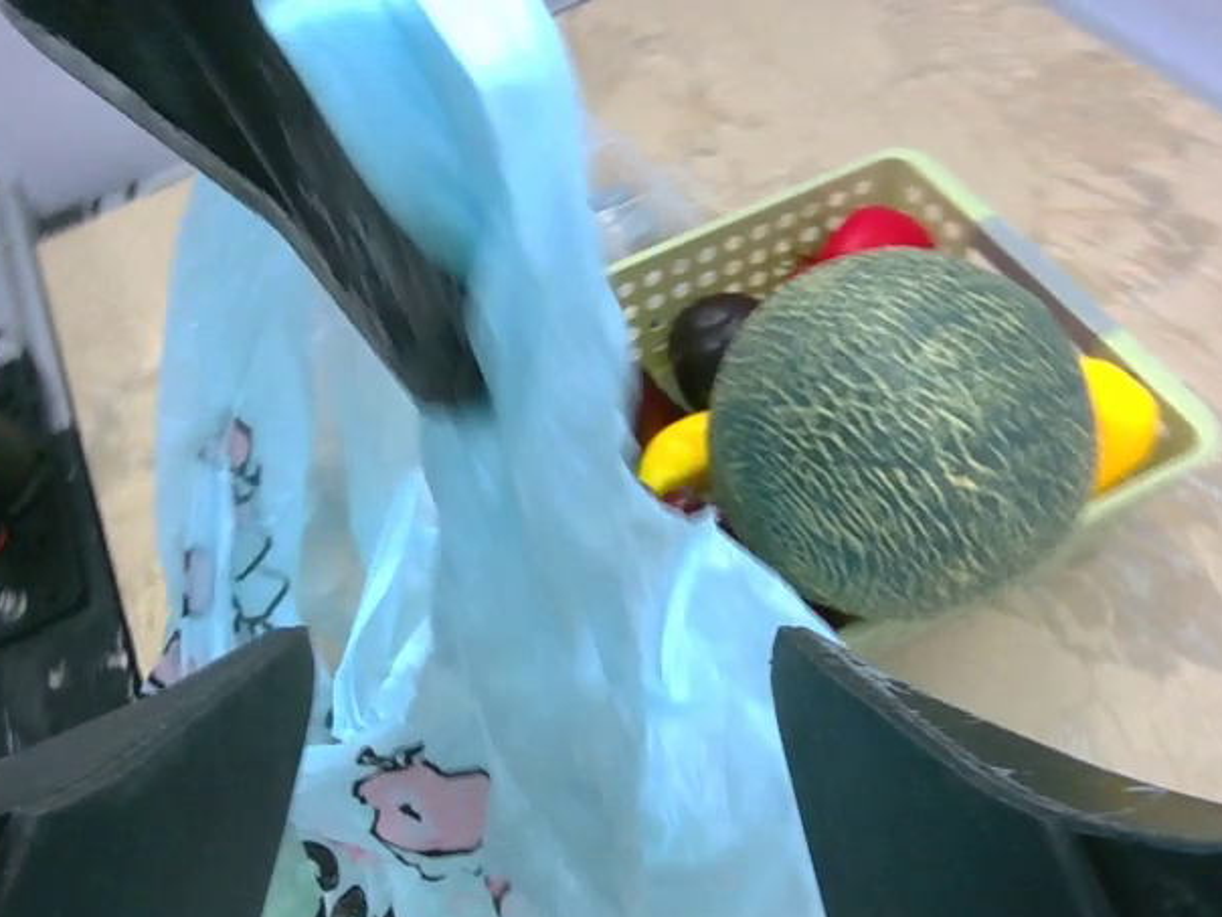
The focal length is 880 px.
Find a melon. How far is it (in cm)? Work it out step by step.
Location: (905, 450)
Opposite edges: (711, 434), (1093, 434)
Size in pixels = 1093 - 711 = 382 px
Actual size ≈ 10.8 cm
Distance = focal length * actual size / size in pixels = 880 * 10.8 / 382 = 24.9 cm
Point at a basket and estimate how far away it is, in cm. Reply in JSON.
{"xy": [737, 254], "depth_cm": 43.9}
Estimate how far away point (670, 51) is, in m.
0.637
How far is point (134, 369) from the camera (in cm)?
54.6
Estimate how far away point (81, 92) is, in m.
0.637
